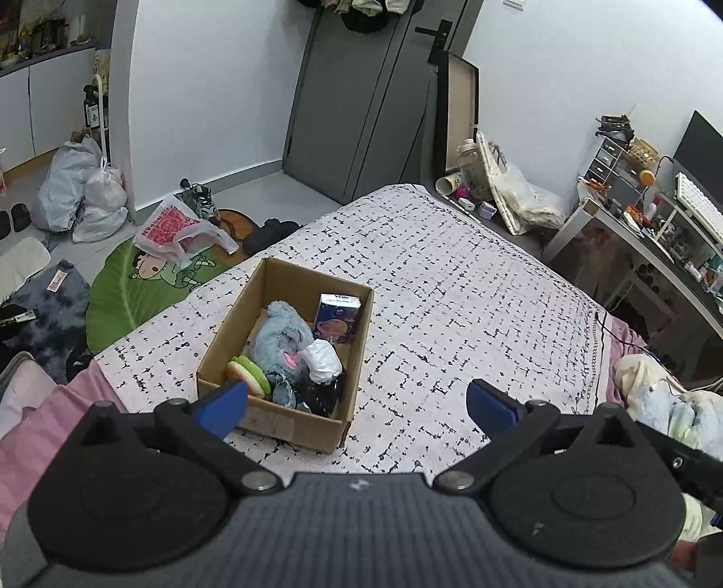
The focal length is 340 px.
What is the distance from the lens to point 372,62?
1.207m

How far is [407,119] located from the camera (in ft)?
4.182

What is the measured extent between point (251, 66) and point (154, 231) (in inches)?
32.38

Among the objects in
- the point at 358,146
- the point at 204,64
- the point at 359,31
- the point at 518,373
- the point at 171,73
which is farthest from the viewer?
the point at 358,146

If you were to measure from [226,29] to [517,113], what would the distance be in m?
1.172

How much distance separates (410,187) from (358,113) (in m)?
0.744

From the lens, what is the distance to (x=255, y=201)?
1.502 m

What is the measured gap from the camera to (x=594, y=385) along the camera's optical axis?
52.5cm

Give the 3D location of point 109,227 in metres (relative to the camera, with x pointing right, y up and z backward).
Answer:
(-0.984, 0.293, -1.045)

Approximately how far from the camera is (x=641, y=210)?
0.803 meters

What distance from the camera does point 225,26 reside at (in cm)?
90.3

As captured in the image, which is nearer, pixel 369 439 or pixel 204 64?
pixel 369 439

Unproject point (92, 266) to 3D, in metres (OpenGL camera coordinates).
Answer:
(-0.987, 0.130, -0.960)

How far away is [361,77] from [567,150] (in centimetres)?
93.0

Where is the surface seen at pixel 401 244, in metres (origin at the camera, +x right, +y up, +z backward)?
(0.088, 0.116, -0.676)

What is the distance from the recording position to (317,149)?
160.0 centimetres

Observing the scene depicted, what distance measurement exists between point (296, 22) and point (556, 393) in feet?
5.572

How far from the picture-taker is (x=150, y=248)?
3.398ft

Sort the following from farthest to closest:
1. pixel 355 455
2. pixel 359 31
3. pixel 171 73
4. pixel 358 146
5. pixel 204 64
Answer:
1. pixel 358 146
2. pixel 359 31
3. pixel 204 64
4. pixel 171 73
5. pixel 355 455

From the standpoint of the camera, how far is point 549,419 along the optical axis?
79 millimetres

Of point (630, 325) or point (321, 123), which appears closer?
point (630, 325)

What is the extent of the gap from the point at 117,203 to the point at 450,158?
124.9 cm

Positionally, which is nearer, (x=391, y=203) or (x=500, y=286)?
(x=500, y=286)
